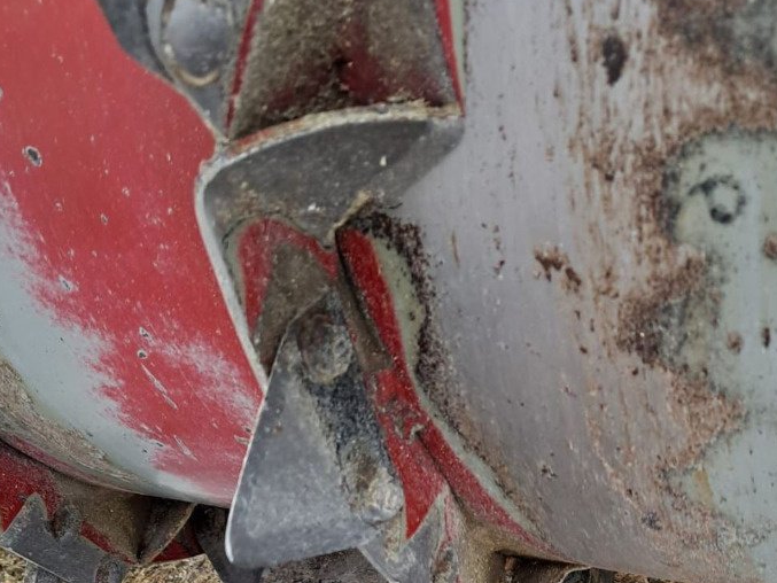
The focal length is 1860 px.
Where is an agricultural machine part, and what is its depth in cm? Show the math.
Position in the image: (313, 451)
Opposite edges: (296, 559), (335, 290)
Apparent size = √((335 − 296)² + (559 − 290)²) = 272 px
Real size ≈ 12.0 cm
Distance = focal length × real size / apparent size = 1860 × 12.0 / 272 = 82.1 cm
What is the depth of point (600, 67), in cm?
75.3
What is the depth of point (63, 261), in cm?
89.5
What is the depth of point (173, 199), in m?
0.839
